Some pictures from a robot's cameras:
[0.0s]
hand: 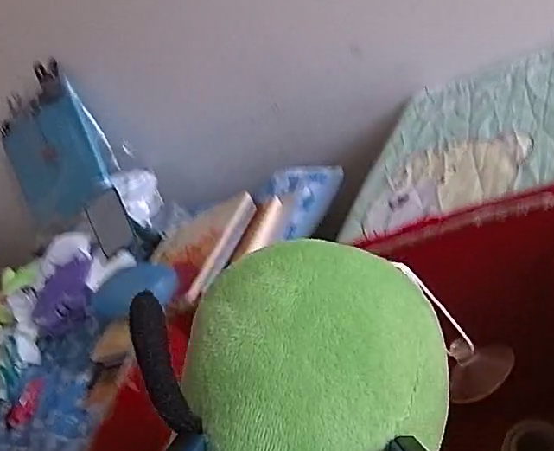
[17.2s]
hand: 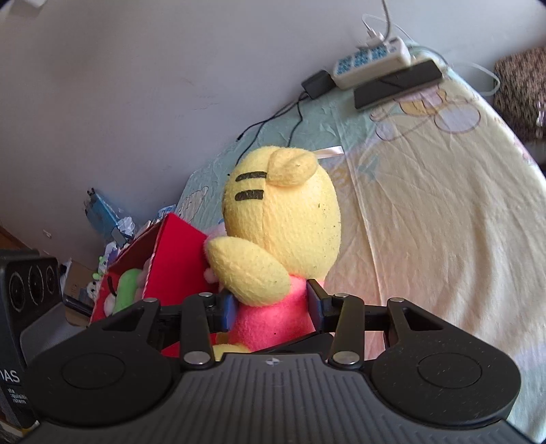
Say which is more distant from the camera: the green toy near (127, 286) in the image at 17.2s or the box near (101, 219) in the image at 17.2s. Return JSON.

{"value": "box"}

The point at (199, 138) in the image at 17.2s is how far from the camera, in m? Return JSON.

{"value_m": 0.695}

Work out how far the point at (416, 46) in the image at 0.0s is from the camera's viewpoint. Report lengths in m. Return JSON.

{"value_m": 0.645}

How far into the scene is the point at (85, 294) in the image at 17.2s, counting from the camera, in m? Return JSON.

{"value_m": 1.094}

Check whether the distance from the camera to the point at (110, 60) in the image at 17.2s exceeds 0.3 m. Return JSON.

{"value": true}

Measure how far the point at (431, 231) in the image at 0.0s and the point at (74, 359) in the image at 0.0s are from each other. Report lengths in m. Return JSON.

{"value_m": 0.658}

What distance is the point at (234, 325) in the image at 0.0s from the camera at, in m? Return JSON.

{"value_m": 0.132}

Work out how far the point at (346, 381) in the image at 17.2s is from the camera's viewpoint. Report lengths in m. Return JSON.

{"value_m": 0.048}

